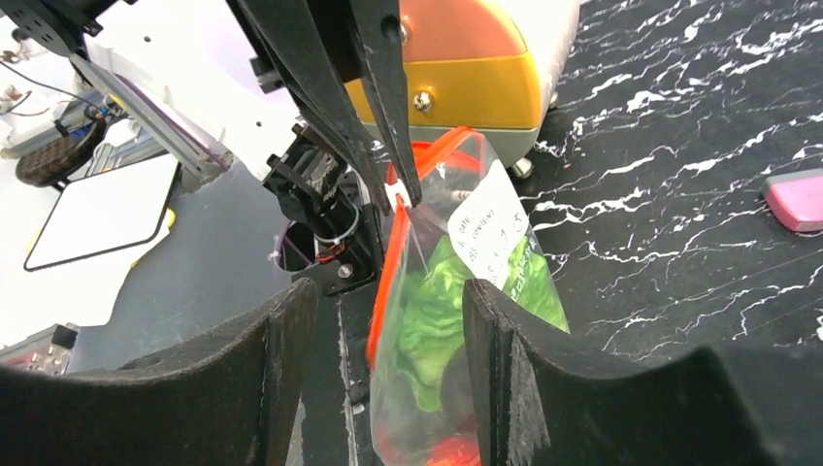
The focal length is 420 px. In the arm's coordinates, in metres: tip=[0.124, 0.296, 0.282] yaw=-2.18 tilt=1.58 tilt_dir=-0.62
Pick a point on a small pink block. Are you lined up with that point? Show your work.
Small pink block: pixel (793, 194)
Spot straight below the gripper: (509, 455)
Gap right in the picture ≈ 0.282 m
Gap up in the picture ≈ 0.172 m
Picture right, in the arm's axes = (cos(yaw), sin(yaw)) = (cos(-2.18), sin(-2.18)) = (-0.572, -0.820)
Picture up, in the arm's axes = (-sin(yaw), cos(yaw)) = (0.820, -0.572)
Move = gap right * picture right + gap up * picture up = 0.282 * (-0.572, -0.820) + 0.172 * (0.820, -0.572) = (-0.020, -0.330) m
New position = tip + move = (0.124, 0.296) + (-0.020, -0.330) = (0.104, -0.034) m
Distance to move = sqrt((-0.020)^2 + (-0.330)^2) = 0.331 m
Lined up (within 0.02 m)? 0.331 >= 0.02, so no
